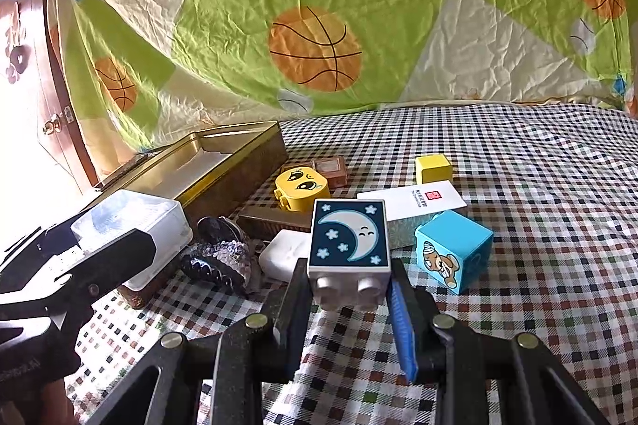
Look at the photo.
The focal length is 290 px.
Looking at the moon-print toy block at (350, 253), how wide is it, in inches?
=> 1.2 in
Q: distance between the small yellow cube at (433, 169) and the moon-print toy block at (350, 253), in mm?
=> 157 mm
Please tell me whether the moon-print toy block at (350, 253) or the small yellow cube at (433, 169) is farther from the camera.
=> the small yellow cube
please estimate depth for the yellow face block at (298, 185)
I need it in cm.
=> 24.5 cm
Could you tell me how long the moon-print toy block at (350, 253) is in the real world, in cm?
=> 4.5 cm
